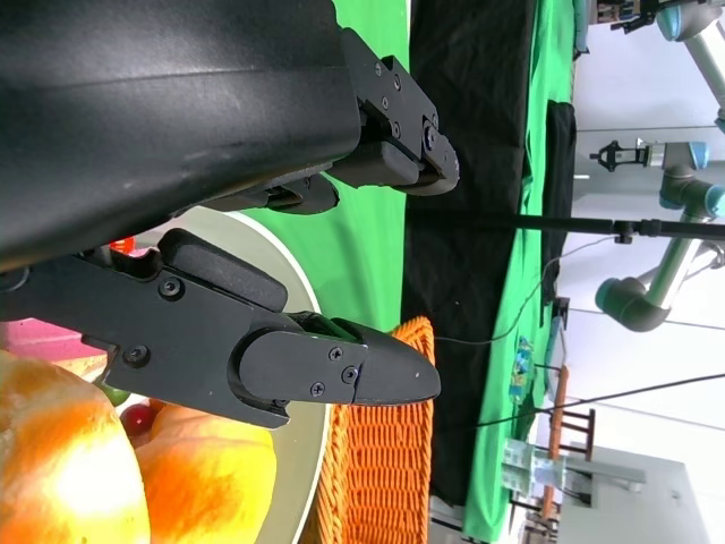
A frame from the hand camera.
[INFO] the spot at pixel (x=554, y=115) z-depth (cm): 93.6
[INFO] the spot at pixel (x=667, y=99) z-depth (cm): 146.3
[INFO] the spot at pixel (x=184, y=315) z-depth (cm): 8.0
